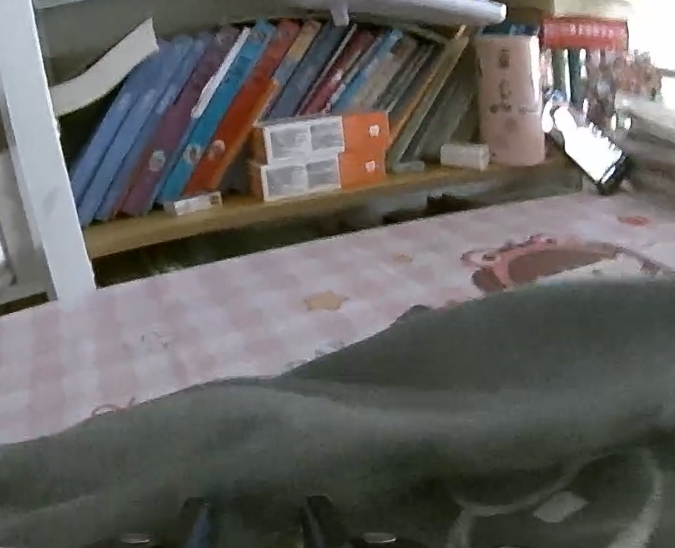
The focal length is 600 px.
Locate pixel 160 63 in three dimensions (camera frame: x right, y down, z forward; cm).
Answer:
(-18.0, -23.0, 59.6)

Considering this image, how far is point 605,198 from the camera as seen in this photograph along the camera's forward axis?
724 mm

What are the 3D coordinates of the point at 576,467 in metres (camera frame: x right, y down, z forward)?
(0.115, 0.086, 0.257)

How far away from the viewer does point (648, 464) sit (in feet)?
0.85

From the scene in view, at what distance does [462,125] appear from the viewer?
75.7 centimetres

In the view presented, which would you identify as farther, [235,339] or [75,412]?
[235,339]

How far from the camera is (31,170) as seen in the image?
48.5 centimetres

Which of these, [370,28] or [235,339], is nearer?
[235,339]

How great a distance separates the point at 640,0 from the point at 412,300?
0.77 meters

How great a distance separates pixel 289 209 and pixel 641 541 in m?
0.48

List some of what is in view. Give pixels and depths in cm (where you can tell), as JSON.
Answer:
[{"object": "bookshelf", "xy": [303, 206], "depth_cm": 63.2}, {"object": "pink checked tablecloth", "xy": [93, 359], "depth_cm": 41.2}, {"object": "dark grey garment", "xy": [416, 406]}]

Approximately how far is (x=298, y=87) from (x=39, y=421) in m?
0.47

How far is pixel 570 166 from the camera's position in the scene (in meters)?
0.77

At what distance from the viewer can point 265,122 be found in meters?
0.63

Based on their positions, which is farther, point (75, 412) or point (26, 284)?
point (26, 284)

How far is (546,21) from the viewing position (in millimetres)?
792

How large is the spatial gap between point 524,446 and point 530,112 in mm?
588

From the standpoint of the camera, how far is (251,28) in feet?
2.04
